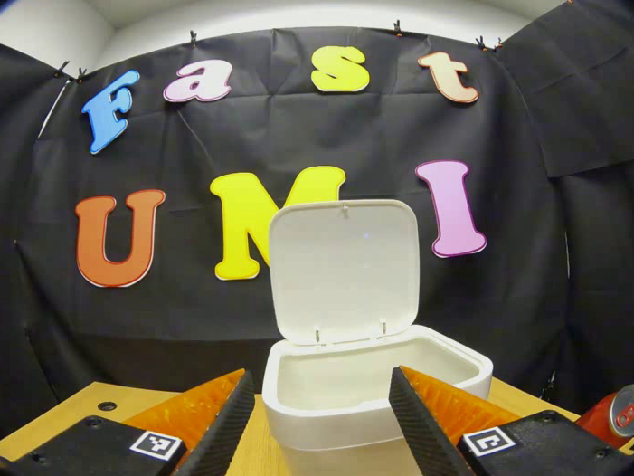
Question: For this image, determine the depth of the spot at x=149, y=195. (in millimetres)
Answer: approximately 651 millimetres

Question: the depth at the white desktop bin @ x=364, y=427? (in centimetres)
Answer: approximately 15.3 centimetres

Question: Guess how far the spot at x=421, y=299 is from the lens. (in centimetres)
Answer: approximately 69.4 centimetres

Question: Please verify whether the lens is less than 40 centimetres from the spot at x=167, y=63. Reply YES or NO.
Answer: NO

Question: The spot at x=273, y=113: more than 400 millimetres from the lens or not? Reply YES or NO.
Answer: YES

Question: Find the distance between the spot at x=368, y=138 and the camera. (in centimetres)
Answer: approximately 77.3 centimetres

